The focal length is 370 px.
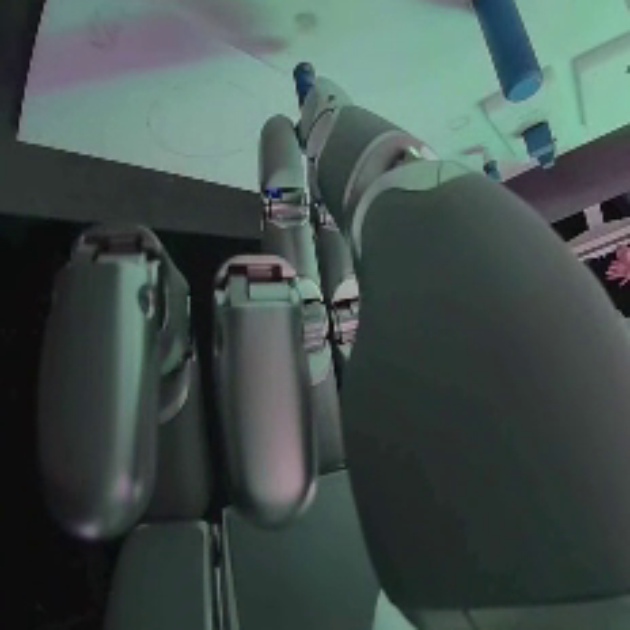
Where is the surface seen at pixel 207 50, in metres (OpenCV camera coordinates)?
(-0.051, -0.089, 0.141)

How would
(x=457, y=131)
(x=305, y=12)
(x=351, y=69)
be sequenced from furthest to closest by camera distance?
(x=457, y=131) → (x=351, y=69) → (x=305, y=12)

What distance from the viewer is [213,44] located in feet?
0.46

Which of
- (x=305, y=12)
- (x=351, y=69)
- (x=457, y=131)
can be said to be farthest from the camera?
(x=457, y=131)

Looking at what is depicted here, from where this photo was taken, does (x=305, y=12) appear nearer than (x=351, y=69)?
Yes

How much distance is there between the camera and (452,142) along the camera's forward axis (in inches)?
9.69

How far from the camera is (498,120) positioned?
21.2 cm

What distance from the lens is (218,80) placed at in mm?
160

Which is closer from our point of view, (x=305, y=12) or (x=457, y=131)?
(x=305, y=12)

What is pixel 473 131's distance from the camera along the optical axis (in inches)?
9.15

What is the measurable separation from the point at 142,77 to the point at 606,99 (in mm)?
304

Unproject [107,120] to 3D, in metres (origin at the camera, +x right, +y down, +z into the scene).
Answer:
(-0.114, -0.076, 0.171)

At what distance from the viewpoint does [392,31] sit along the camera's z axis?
0.458 feet

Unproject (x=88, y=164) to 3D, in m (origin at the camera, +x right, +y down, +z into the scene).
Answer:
(-0.144, -0.067, 0.201)

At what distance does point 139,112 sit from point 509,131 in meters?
0.24

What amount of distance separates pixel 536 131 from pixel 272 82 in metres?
0.19

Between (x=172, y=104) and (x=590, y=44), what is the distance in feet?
0.78

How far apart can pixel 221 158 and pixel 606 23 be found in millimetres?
243

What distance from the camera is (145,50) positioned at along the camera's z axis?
13.6 centimetres

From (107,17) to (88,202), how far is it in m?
0.15

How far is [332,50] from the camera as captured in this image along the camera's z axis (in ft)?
0.48

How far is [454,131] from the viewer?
232 mm
